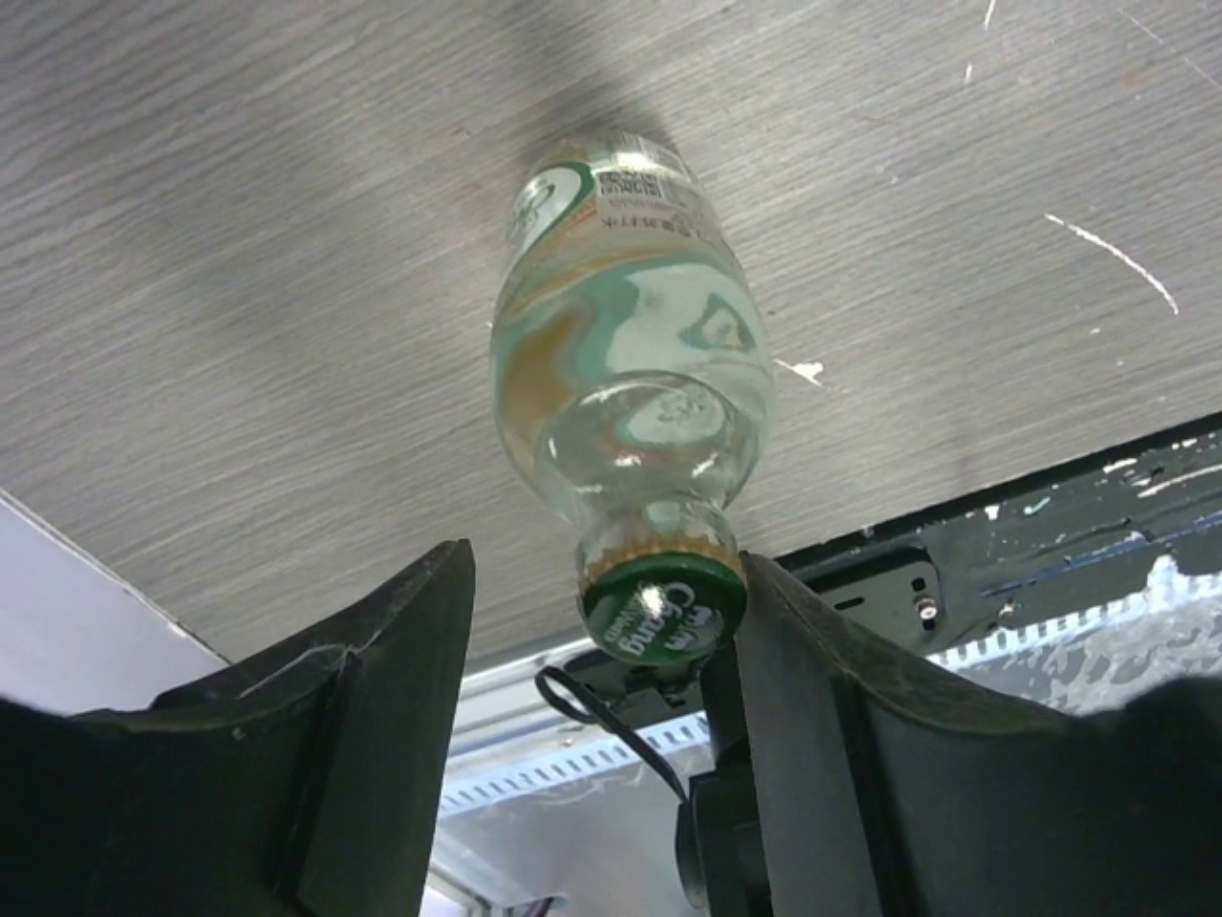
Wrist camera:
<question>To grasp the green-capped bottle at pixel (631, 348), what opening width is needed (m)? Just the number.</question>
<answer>0.057</answer>
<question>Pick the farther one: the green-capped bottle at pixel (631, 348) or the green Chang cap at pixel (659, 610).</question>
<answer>green-capped bottle</answer>
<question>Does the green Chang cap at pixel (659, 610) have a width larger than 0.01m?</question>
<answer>yes</answer>
